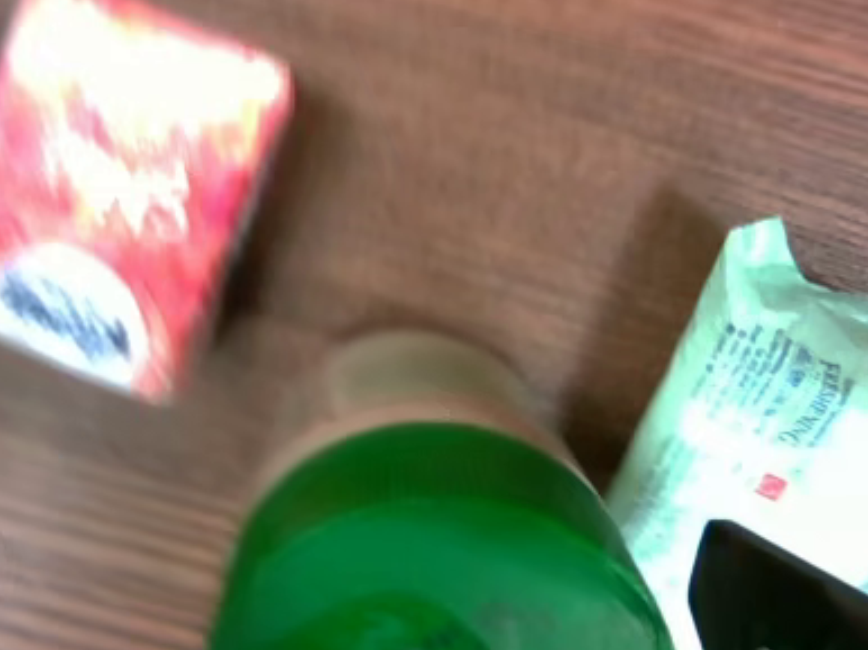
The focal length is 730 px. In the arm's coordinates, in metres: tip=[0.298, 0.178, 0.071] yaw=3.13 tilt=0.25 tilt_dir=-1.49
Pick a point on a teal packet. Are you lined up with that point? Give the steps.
Teal packet: pixel (844, 430)
Where the gripper would land: (338, 548)
Gap right in the image: about 0.096 m
Gap up in the image: about -0.002 m
Image right, in the arm's axes = (cos(yaw), sin(yaw)) = (cos(3.13), sin(3.13)) = (-1.000, 0.012)
Image up, in the arm's axes = (-sin(yaw), cos(yaw)) = (-0.012, -1.000)
Move = gap right * image right + gap up * image up = 0.096 * (-1.000, 0.012) + (-0.002) * (-0.012, -1.000) = (-0.096, 0.003) m
Target = tip + move = (0.298, 0.178) + (-0.096, 0.003) = (0.202, 0.181) m
Distance to move = sqrt((-0.096)^2 + 0.003^2) = 0.096 m
Lined up (within 0.02 m)? 0.096 >= 0.02, so no
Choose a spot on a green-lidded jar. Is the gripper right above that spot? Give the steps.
Green-lidded jar: pixel (432, 576)
Where the gripper would land: (338, 548)
Gap right in the image: about 0.012 m
Gap up in the image: about -0.003 m
Image right, in the arm's axes = (cos(yaw), sin(yaw)) = (cos(3.13), sin(3.13)) = (-1.000, 0.012)
Image up, in the arm's axes = (-sin(yaw), cos(yaw)) = (-0.012, -1.000)
Move = gap right * image right + gap up * image up = 0.012 * (-1.000, 0.012) + (-0.003) * (-0.012, -1.000) = (-0.012, 0.003) m
Target = tip + move = (0.298, 0.178) + (-0.012, 0.003) = (0.286, 0.181) m
Distance to move = sqrt((-0.012)^2 + 0.003^2) = 0.012 m
Lined up (within 0.02 m)? 0.012 < 0.02, so yes
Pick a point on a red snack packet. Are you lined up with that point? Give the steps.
Red snack packet: pixel (138, 106)
Where the gripper would land: (338, 548)
Gap right in the image: about -0.041 m
Gap up in the image: about 0.060 m
Image right, in the arm's axes = (cos(yaw), sin(yaw)) = (cos(3.13), sin(3.13)) = (-1.000, 0.012)
Image up, in the arm's axes = (-sin(yaw), cos(yaw)) = (-0.012, -1.000)
Move = gap right * image right + gap up * image up = -0.041 * (-1.000, 0.012) + 0.060 * (-0.012, -1.000) = (0.040, -0.060) m
Target = tip + move = (0.298, 0.178) + (0.040, -0.060) = (0.338, 0.118) m
Distance to move = sqrt(0.040^2 + (-0.060)^2) = 0.072 m
Lined up (within 0.02 m)? 0.072 >= 0.02, so no
